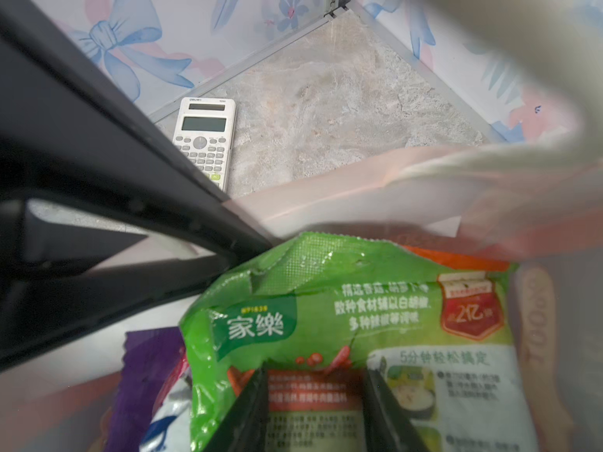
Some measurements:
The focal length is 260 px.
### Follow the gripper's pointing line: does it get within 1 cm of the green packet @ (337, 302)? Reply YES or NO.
NO.

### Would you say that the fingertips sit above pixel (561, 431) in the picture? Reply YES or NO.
YES.

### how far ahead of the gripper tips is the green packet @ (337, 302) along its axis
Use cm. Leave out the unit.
1.2

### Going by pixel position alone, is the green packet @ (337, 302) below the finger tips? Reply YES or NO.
NO.

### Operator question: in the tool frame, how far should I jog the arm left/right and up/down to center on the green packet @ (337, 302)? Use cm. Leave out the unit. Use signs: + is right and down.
[0.9, -2.5]

